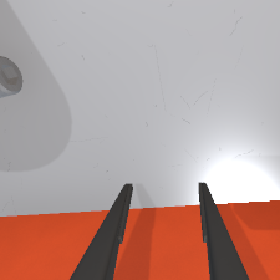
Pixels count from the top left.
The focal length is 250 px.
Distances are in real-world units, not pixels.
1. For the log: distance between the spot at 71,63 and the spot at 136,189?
It's about 3.6 inches.
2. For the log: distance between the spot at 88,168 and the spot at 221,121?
It's about 3.5 inches.
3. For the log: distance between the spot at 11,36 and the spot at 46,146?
It's about 2.6 inches.
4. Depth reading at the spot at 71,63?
Approximately 5.2 inches.
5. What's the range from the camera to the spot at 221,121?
Roughly 5.4 inches.
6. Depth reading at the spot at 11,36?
5.0 inches or so.
